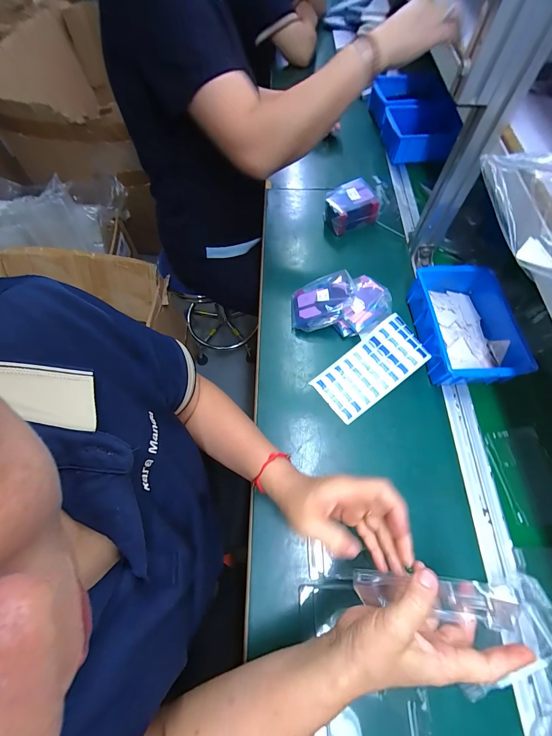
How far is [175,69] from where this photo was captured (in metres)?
0.453

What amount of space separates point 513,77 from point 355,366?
15.49 inches

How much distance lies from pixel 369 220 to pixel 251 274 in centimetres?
32.1

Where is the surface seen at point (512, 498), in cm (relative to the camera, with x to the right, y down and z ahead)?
(32.5, 18.0, 42.0)

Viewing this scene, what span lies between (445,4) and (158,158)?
52.8 centimetres

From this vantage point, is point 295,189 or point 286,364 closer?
point 286,364

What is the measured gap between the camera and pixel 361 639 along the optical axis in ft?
0.826

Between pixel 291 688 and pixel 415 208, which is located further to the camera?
pixel 415 208

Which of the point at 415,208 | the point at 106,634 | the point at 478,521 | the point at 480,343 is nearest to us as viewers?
the point at 106,634

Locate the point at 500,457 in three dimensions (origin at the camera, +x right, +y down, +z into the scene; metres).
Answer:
(0.326, 0.129, 0.442)

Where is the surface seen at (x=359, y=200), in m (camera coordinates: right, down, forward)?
(0.170, -0.339, 0.618)

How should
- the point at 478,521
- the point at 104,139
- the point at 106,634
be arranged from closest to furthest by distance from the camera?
the point at 106,634 → the point at 478,521 → the point at 104,139

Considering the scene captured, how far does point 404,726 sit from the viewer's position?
0.321m

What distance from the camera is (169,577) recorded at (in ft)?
0.852

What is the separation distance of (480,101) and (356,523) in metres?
0.525

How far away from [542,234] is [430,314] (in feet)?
0.598

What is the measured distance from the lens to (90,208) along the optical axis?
3.429 feet

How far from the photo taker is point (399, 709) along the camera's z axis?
0.327 metres

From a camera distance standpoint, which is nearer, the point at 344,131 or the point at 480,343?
the point at 480,343

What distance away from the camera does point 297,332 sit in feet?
1.797

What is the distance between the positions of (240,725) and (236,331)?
44.04 inches

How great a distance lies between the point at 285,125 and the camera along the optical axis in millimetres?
432

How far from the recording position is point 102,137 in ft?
3.425
